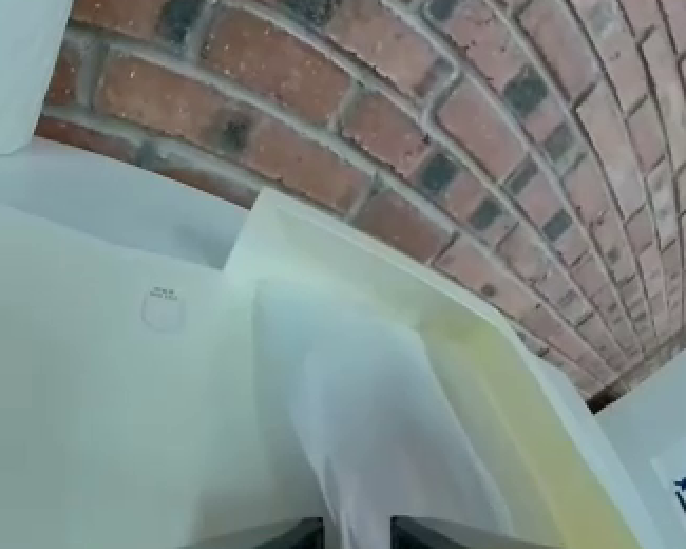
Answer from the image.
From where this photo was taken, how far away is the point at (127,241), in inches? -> Around 7 in.
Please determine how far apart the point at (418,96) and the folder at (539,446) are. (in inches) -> My estimate is 11 in.
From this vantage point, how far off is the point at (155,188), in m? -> 0.23 m.
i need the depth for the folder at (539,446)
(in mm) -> Looks like 163 mm.
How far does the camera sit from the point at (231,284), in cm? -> Close to 18 cm.
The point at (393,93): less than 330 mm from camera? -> Yes.
